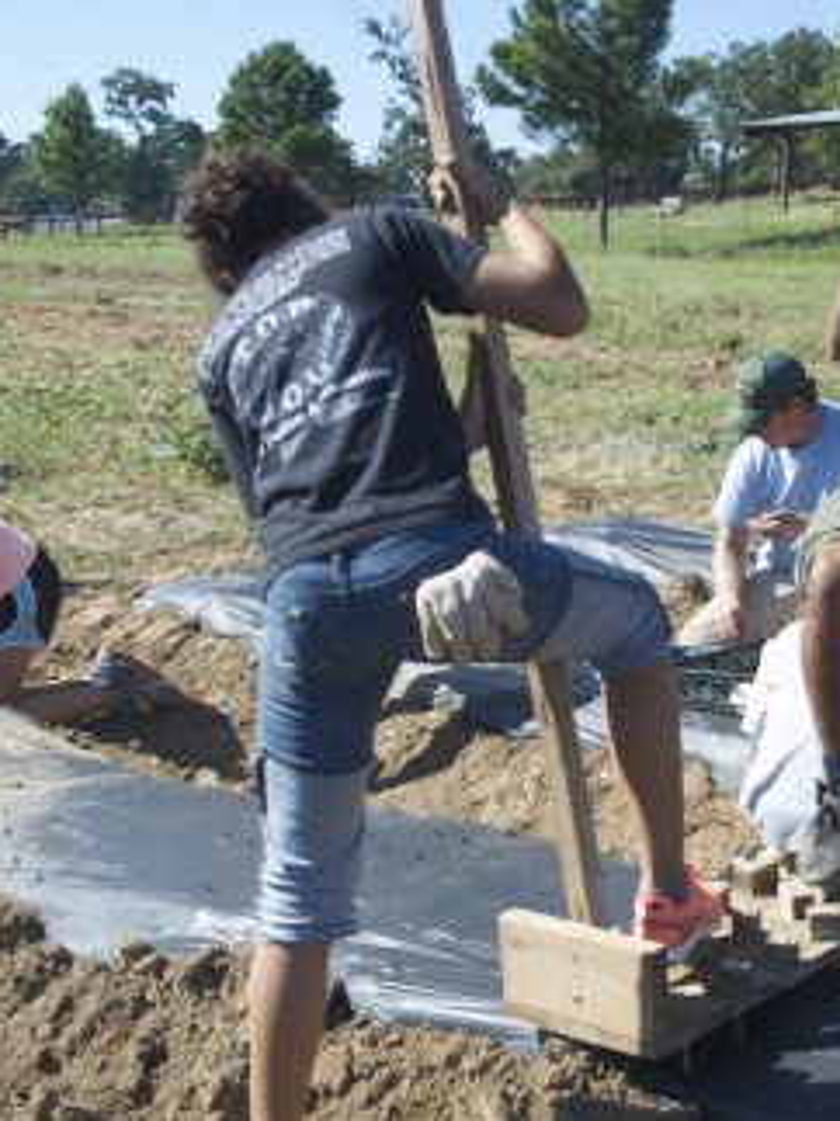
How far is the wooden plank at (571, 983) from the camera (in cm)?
333.0
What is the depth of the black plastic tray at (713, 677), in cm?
602.0
